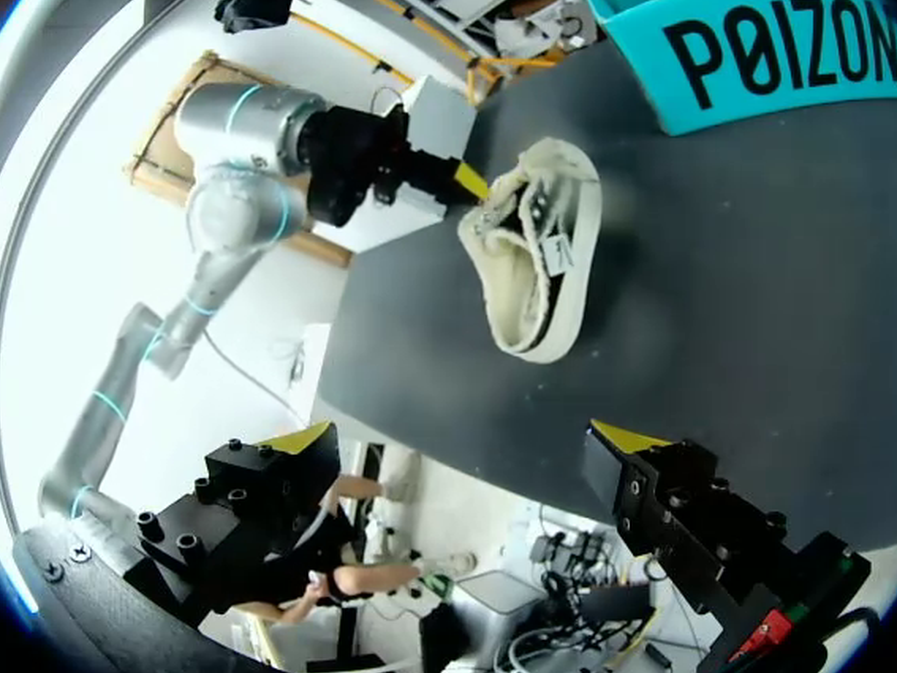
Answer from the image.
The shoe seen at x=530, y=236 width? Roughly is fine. ~13 centimetres.
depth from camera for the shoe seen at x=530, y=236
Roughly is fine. ~27 centimetres.
